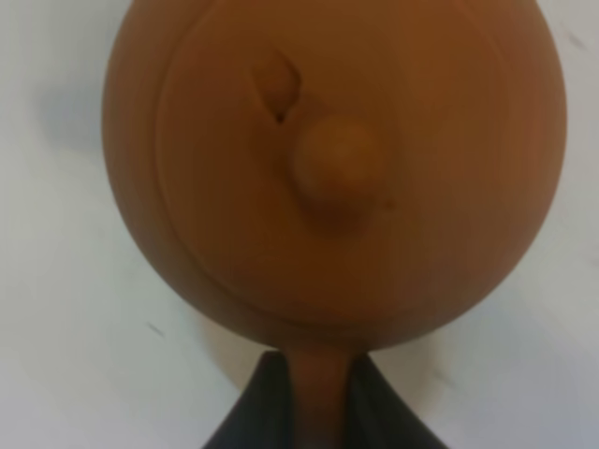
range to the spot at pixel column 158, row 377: 29.8 cm
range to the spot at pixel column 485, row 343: 23.5 cm
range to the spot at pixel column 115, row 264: 27.8 cm
